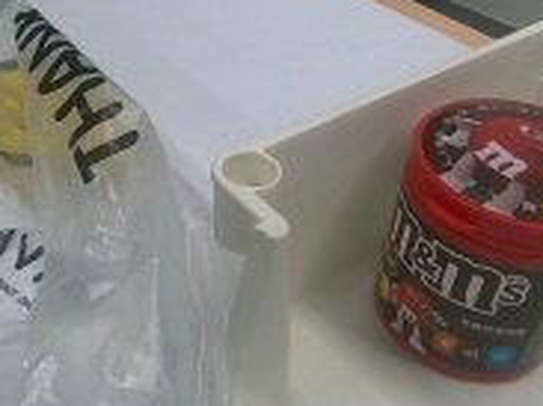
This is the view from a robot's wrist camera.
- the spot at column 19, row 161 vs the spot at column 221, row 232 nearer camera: The spot at column 221, row 232
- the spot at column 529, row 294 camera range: 194 millimetres
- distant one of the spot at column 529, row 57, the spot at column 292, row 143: The spot at column 529, row 57
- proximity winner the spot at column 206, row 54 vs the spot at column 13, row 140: The spot at column 13, row 140
